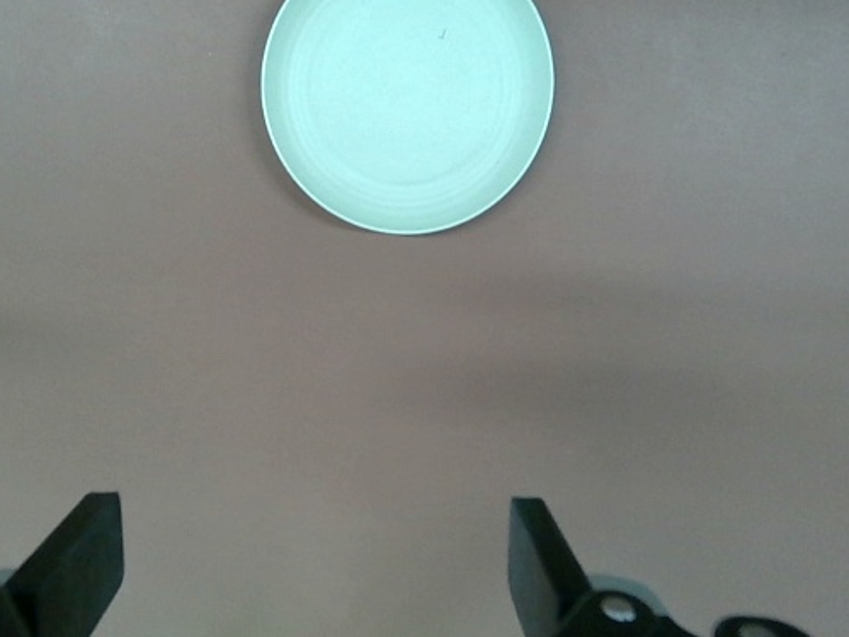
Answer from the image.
(1) whats the distance gripper tips -> the green plate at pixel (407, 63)
Measure in meters. Digits only.
Solution: 0.423
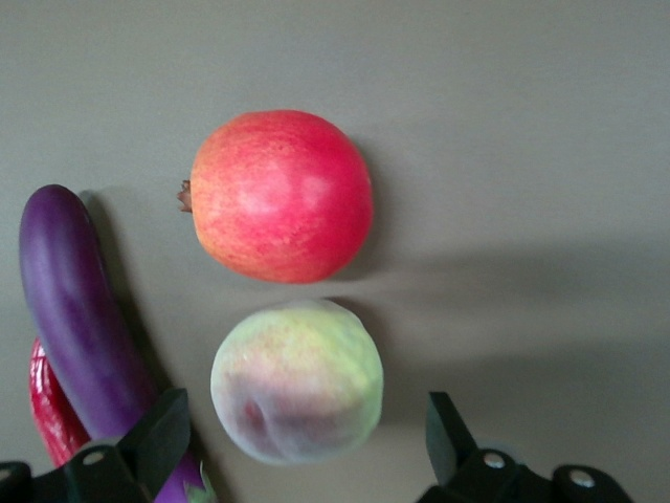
(2) whats the distance gripper tips -> the red fruit at pixel (277, 196)
Measure in meters. Digits only.
Solution: 0.083
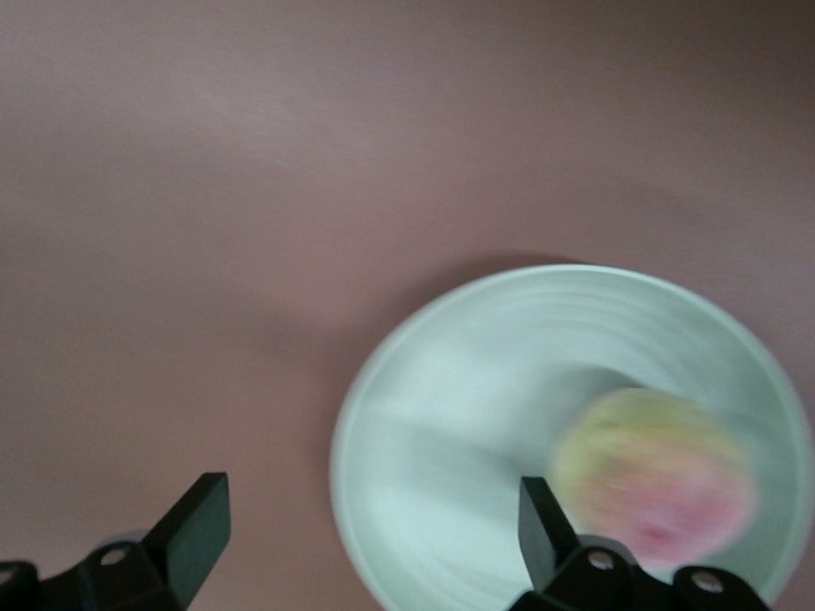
(3) whats the distance gripper tips -> the plate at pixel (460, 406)
Measure in meters. Digits only.
Solution: 0.103
